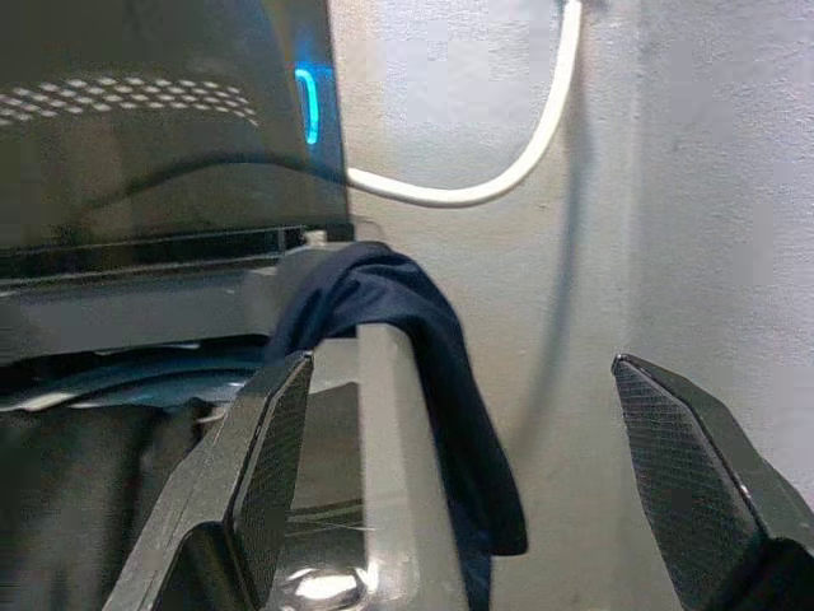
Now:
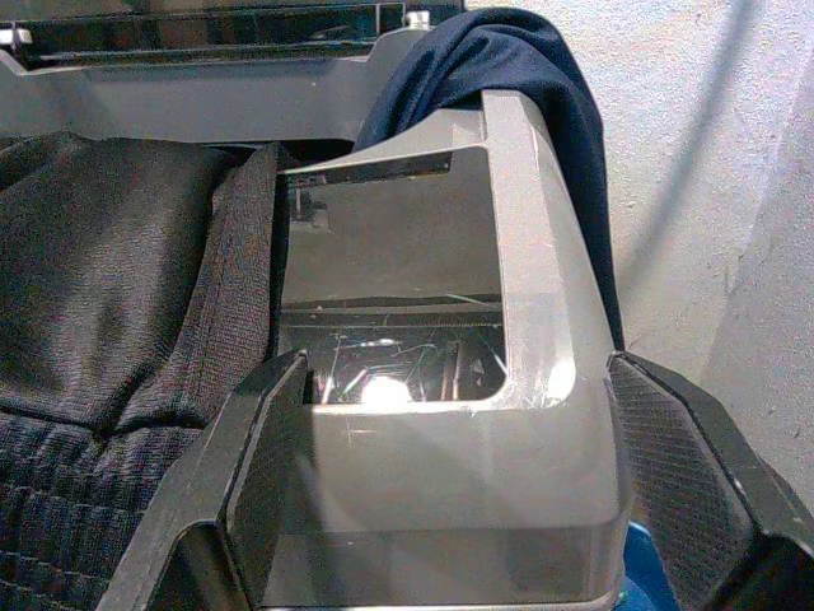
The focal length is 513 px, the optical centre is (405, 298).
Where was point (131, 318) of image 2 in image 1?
[77, 595]
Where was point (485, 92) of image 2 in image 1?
[359, 326]
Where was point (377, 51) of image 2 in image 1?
[282, 267]
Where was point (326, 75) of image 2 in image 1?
[241, 284]
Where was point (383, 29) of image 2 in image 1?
[287, 247]
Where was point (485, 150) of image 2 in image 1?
[356, 385]
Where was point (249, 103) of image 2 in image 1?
[172, 312]
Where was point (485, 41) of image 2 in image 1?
[359, 283]
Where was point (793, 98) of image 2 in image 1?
[625, 262]
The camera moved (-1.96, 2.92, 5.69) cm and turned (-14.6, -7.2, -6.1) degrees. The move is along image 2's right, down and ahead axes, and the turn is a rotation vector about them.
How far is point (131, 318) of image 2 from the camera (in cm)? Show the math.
Match in image 1: (77, 595)
Lens distortion: small
Without the rotation = (77, 595) rotated by (14.6, 7.2, 6.1) degrees = (168, 400)
Parallax in y = 400 - 318 = 82 px
Pixels from centre = 400 - 298 = 102 px
Depth = (focal length * move down - pixels from centre * move ahead) / parallax = (513 * 2.92 - 102 * 5.69) / 82 = (1497.96 - 580.38) / 82 = 917.58 / 82 = 11.2 cm
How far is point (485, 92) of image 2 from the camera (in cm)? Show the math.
Match in image 1: (359, 326)
Lens distortion: small
Without the rotation = (359, 326) rotated by (14.6, 7.2, 6.1) degrees = (428, 192)
Parallax in y = 192 - 92 = 100 px
Pixels from centre = 192 - 298 = -106 px
Depth = (focal length * move down - pixels from centre * move ahead) / parallax = (513 * 2.92 - (-106) * 5.69) / 100 = (1497.96 - (-603.14)) / 100 = 2101.1 / 100 = 21.0 cm
